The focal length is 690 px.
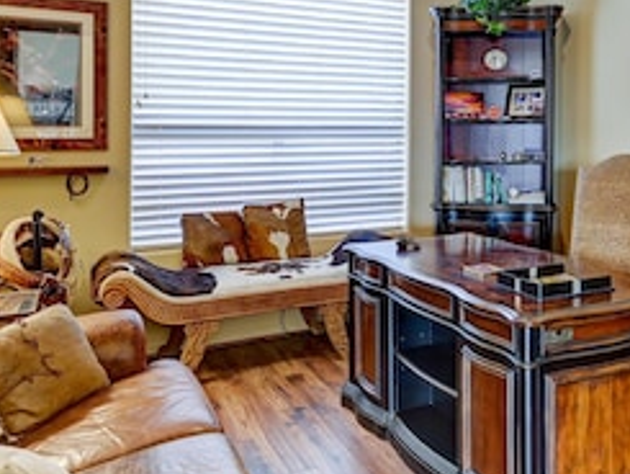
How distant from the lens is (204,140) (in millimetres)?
4328

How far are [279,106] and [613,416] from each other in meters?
2.96

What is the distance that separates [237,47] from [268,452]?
7.90 ft

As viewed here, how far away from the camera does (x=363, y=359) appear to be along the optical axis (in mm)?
3287

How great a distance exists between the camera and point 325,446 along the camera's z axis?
3.07m

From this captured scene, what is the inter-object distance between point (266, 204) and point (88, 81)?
121 centimetres

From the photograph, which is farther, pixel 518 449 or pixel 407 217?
pixel 407 217

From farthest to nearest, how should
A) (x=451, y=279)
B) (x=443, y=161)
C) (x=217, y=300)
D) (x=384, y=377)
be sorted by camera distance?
(x=443, y=161)
(x=217, y=300)
(x=384, y=377)
(x=451, y=279)

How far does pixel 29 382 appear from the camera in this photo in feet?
7.80

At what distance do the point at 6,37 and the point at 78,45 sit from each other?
333 mm

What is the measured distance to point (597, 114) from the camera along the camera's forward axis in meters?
4.18

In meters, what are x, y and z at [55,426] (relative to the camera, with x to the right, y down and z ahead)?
(-0.74, 0.54, 2.34)

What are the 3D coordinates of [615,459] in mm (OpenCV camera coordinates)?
(969, 706, 2146)

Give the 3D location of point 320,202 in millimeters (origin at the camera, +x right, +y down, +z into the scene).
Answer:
(70, -249, 4632)

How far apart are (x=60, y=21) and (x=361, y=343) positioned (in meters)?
2.40

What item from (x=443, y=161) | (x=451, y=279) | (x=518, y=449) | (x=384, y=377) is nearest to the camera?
(x=518, y=449)

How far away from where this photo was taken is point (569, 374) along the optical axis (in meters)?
2.03

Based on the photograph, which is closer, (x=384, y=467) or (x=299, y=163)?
(x=384, y=467)

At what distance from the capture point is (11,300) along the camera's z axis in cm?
313

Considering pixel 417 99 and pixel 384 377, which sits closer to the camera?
pixel 384 377

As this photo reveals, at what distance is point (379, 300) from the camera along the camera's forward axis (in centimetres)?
302

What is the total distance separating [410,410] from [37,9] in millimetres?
2855

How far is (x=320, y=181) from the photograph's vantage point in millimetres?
4603
